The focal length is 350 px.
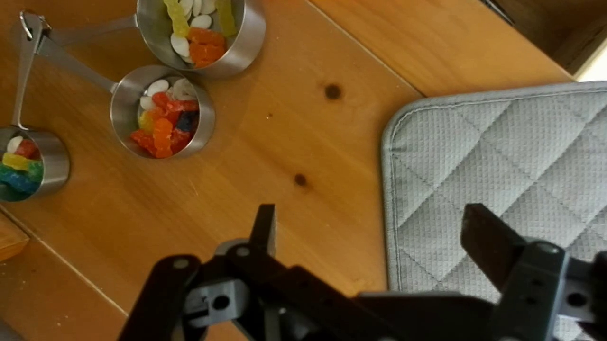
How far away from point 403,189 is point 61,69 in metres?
0.309

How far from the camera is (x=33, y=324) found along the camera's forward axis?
31.9 centimetres

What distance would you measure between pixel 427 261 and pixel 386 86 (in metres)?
0.145

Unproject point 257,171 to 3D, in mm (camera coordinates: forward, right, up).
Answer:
(293, -41, 1)

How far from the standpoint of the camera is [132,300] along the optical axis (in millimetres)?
308

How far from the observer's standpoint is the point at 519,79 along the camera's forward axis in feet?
0.888

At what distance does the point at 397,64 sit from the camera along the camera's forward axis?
0.278 meters

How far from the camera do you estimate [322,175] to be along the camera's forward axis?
0.945 ft

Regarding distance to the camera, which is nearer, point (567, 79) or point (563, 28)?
point (567, 79)

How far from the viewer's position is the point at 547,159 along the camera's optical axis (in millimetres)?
266

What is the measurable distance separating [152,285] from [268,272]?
33mm

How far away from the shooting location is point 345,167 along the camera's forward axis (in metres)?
0.286

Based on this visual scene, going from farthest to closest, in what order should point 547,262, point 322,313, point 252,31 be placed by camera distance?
point 252,31
point 547,262
point 322,313

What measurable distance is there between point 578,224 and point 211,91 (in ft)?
1.019

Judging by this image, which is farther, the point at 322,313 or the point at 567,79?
the point at 567,79

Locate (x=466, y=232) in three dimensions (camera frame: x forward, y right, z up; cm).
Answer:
(15.7, 7.2, -2.7)

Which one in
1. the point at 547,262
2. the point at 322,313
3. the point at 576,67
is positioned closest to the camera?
the point at 322,313

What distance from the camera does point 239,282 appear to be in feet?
0.360

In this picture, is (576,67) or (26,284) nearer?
(26,284)

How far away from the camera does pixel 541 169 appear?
0.267 meters

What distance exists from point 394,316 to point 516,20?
0.566m

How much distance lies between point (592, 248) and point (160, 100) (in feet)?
1.178

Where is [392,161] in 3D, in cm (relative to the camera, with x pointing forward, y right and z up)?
(27.7, 6.9, 0.9)
